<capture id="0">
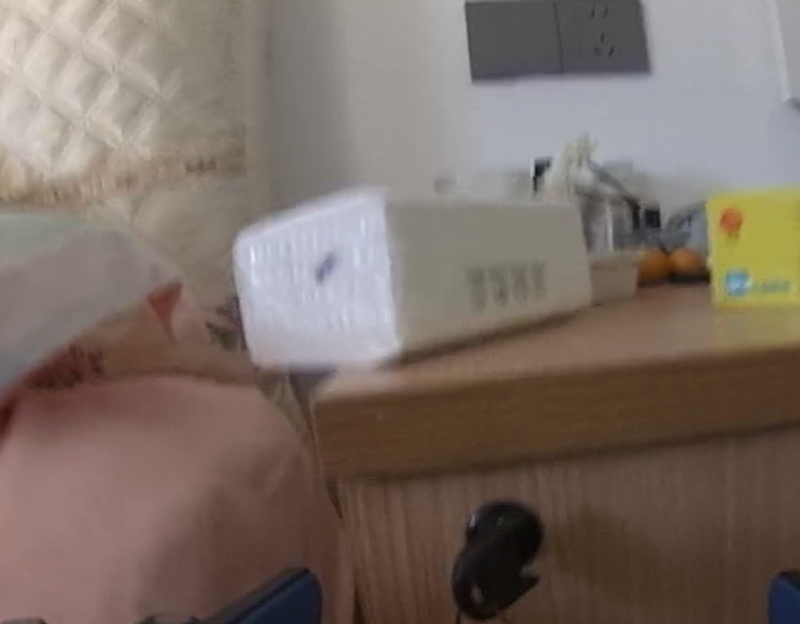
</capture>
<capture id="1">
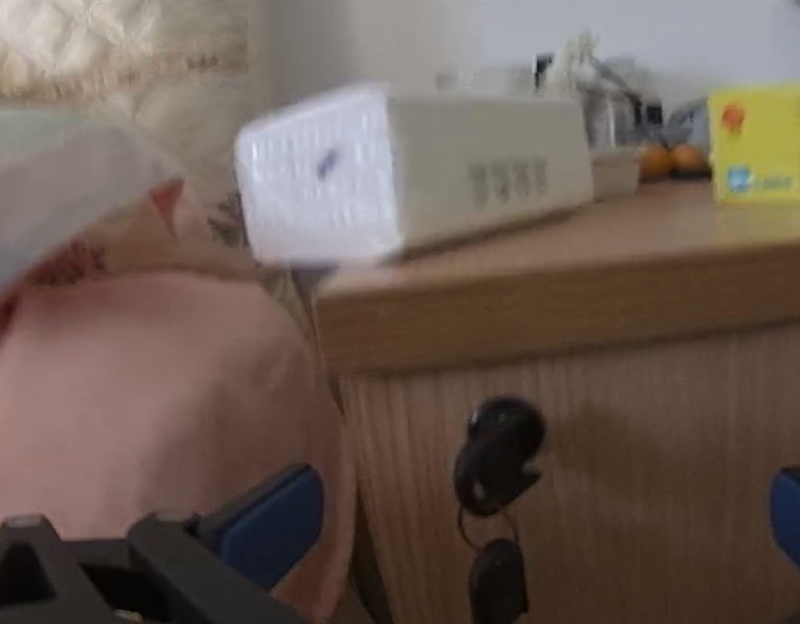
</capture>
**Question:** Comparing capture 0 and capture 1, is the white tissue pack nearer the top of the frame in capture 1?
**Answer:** yes

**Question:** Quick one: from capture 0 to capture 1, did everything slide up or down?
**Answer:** up

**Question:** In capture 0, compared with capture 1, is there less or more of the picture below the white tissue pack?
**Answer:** less

